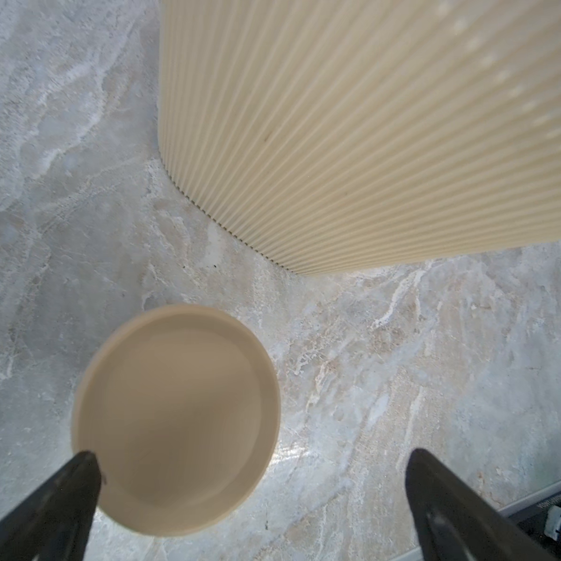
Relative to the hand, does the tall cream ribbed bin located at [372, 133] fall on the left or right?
Right.
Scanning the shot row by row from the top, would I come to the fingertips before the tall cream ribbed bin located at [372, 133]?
No.
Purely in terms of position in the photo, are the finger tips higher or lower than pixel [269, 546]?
Higher.
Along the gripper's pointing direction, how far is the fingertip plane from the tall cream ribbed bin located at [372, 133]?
Approx. 56 millimeters.
